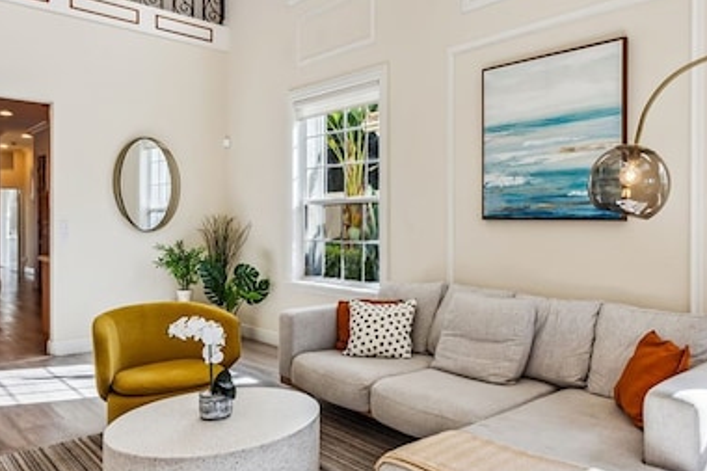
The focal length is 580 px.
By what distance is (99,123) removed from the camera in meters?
6.10

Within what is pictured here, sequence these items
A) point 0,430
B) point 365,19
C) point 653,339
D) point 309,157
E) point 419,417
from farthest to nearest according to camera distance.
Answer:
point 309,157 > point 365,19 > point 0,430 > point 419,417 > point 653,339

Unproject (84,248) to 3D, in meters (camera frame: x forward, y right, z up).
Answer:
(6.04, -2.53, -0.12)

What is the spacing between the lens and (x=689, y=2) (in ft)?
8.92

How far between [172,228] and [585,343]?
482 centimetres

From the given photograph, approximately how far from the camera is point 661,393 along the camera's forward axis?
6.17 feet

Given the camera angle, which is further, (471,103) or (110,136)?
(110,136)

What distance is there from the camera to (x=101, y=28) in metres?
6.08

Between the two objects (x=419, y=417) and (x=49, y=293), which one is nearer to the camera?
(x=419, y=417)

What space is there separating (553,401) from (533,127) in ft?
5.55

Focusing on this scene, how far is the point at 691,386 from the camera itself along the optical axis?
1.93 metres

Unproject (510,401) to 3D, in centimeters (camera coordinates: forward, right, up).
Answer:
(272, 77, -80)

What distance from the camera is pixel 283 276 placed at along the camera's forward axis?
5.84 m

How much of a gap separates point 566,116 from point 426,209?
1346mm

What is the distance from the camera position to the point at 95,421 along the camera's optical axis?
13.0 feet

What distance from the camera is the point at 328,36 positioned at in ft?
17.3

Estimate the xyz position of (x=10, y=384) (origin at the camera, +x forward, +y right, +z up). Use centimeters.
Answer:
(494, -260, -115)

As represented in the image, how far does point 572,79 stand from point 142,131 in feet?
15.1

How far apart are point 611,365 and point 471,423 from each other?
0.77 m

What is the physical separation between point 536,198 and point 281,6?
3.64m

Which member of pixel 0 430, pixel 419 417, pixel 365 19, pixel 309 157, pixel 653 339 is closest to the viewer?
pixel 653 339

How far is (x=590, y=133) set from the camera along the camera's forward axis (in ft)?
10.3

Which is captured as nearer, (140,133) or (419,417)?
(419,417)
